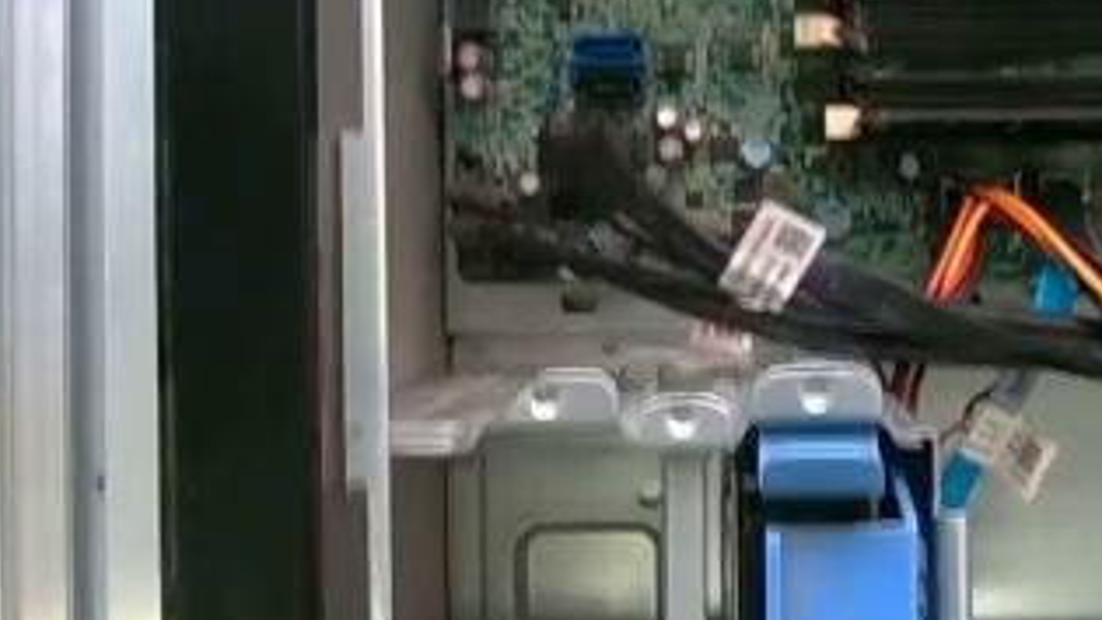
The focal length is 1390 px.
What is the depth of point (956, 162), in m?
0.327
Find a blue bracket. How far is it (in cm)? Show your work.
Pixel: (848, 583)
Endpoints: (766, 579), (923, 575)
Size in pixels = sqrt((923 - 766)^2 + (579 - 575)^2) = 157 px
Physical size: about 2.2 cm
Distance from the camera = focal length * physical size / size in pixels = 1390 * 2.2 / 157 = 19.5 cm
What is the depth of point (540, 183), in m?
0.318
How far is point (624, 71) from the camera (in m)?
0.320
